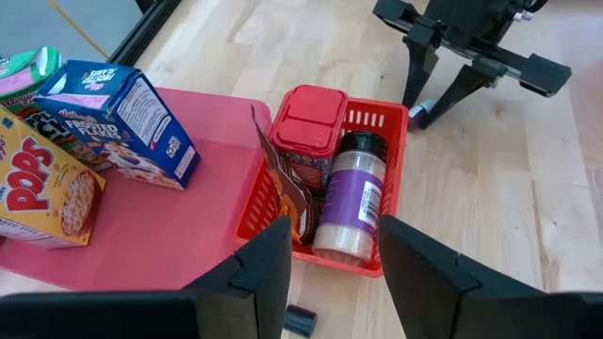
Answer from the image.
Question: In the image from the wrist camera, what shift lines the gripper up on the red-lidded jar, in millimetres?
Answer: 7 to the left, 8 up

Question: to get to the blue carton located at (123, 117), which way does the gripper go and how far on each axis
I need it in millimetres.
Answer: 142 to the left, 18 up, 125 forward

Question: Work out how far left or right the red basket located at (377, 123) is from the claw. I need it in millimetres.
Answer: 57 to the right

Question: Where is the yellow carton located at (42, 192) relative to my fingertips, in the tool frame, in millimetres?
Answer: 228 to the left, 46 down, 133 forward

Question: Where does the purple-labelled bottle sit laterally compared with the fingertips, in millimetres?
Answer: 26 to the right

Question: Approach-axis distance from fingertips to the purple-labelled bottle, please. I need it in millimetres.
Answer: 121

